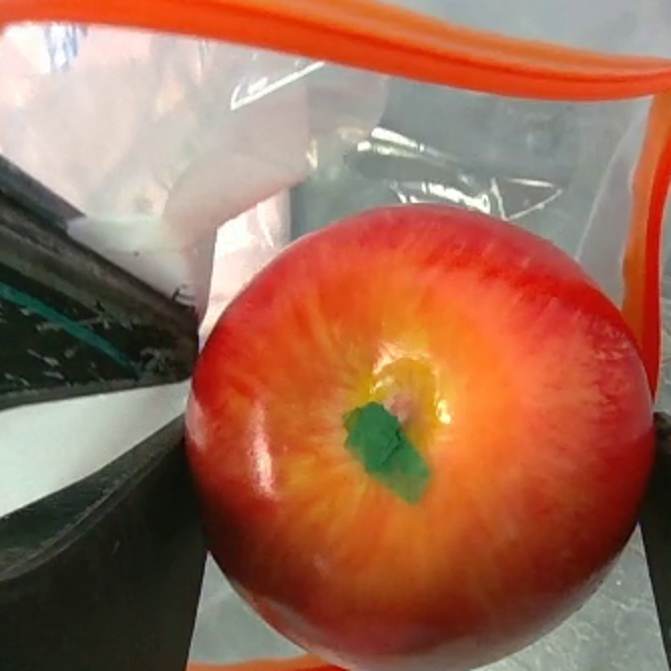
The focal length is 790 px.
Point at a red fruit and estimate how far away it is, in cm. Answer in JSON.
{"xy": [422, 400], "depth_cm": 10.3}
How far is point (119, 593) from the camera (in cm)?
9.6
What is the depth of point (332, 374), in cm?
10.5
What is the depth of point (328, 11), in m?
0.10
